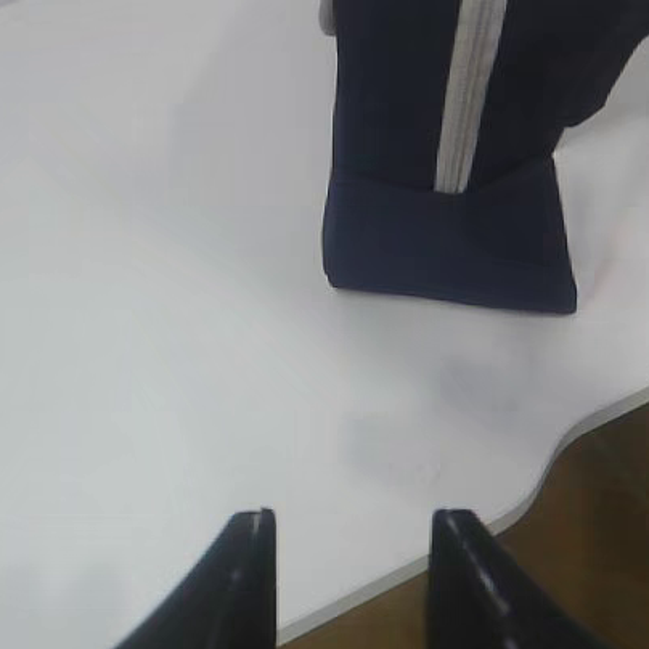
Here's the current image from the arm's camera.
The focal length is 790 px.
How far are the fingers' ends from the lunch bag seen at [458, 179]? roughly 26.6 cm
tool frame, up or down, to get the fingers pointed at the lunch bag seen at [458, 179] up
